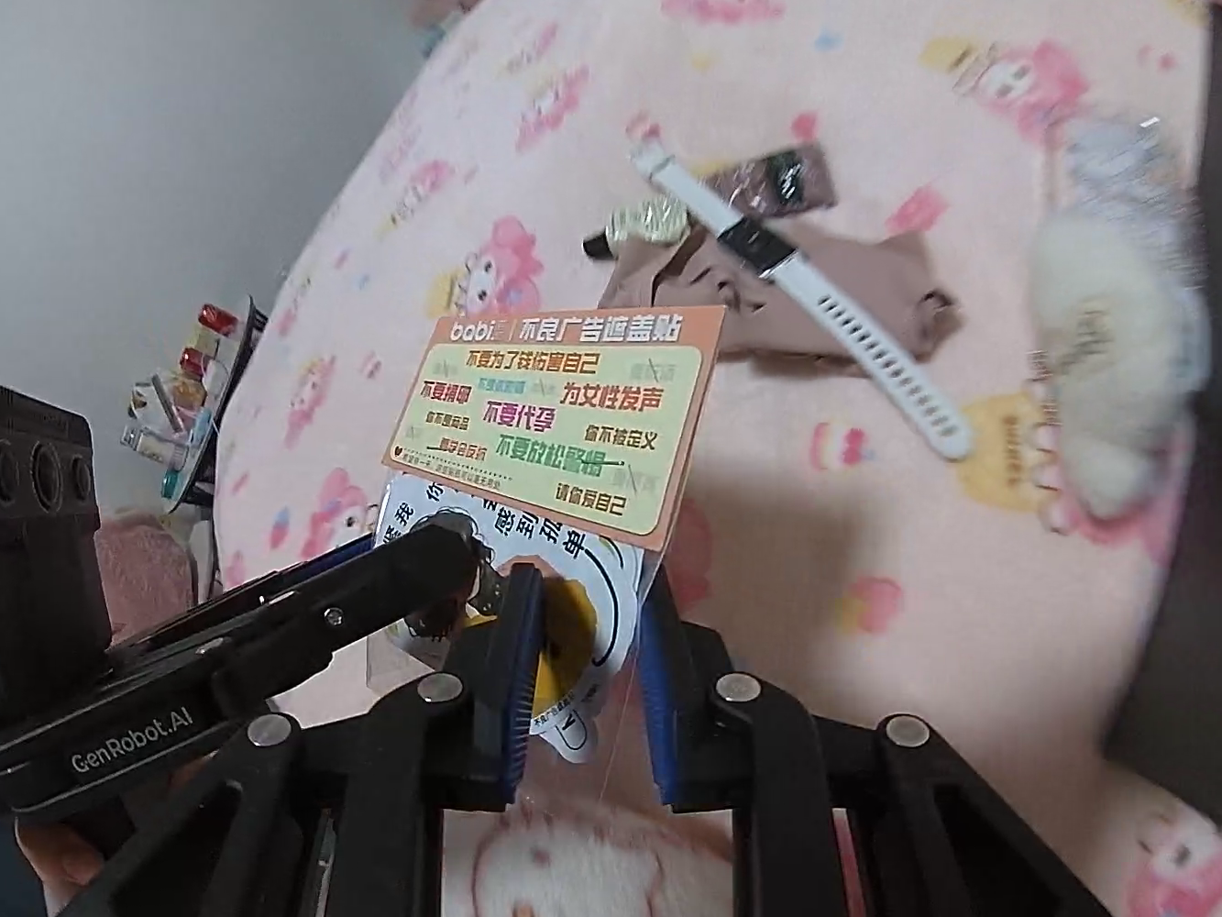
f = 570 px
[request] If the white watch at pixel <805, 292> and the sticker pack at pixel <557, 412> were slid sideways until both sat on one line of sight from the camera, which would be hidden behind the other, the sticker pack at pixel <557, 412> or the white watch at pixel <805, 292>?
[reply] the white watch
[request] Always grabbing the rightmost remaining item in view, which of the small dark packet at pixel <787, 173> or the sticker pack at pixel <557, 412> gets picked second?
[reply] the sticker pack
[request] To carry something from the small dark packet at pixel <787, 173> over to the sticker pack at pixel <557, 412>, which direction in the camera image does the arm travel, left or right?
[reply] left
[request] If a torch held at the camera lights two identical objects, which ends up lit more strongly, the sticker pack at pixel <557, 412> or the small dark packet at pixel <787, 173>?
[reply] the sticker pack
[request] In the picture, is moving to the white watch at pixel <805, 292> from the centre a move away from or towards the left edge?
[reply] away from
